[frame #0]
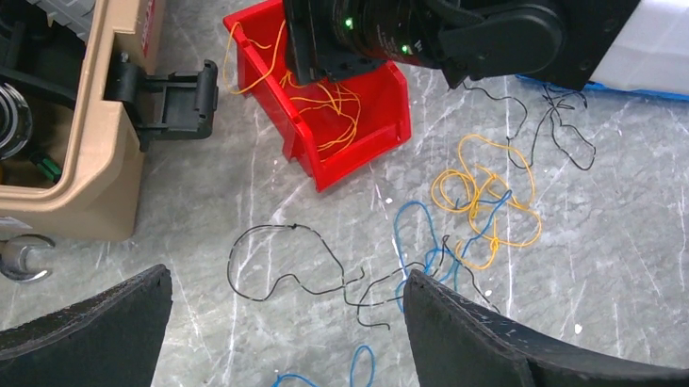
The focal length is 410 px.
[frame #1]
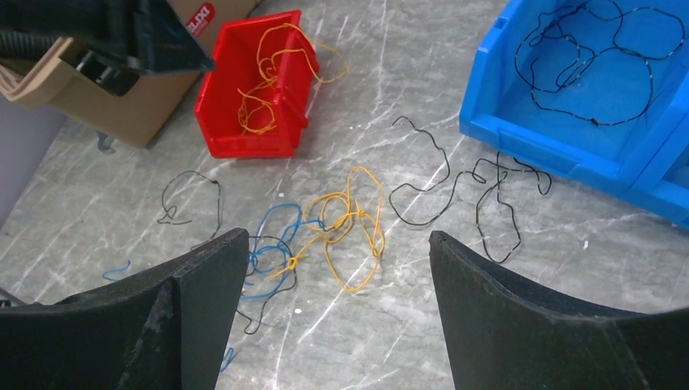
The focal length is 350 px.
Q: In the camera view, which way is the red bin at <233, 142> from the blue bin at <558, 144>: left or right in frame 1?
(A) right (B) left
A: (B)
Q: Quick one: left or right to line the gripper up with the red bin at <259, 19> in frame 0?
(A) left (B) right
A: (A)
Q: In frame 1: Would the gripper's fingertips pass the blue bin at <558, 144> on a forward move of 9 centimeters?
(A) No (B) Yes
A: (A)
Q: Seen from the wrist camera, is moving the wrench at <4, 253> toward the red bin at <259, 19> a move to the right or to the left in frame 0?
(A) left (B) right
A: (B)
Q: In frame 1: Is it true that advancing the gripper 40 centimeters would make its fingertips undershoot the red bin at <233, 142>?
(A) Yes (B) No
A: (B)
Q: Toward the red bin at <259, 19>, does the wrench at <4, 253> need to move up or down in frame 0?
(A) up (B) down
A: (A)
